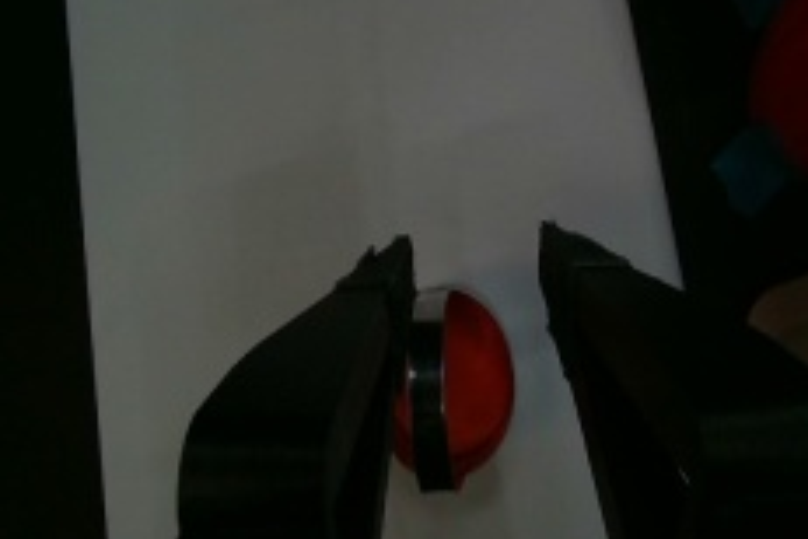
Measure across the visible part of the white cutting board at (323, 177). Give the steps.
Real size ≈ 26.3 cm
Edges: (86, 196), (651, 153)
Size in pixels = √((651 - 86)² + (196 - 153)²) = 567 px
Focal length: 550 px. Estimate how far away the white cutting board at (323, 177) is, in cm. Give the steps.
Distance from the camera = focal length × real size / size in pixels = 550 × 26.3 / 567 = 25.5 cm
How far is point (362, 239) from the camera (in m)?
0.244
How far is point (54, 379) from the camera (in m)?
0.256
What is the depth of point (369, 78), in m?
0.250
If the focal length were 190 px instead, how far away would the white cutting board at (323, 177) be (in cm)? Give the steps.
Distance from the camera = focal length × real size / size in pixels = 190 × 26.3 / 567 = 8.8 cm
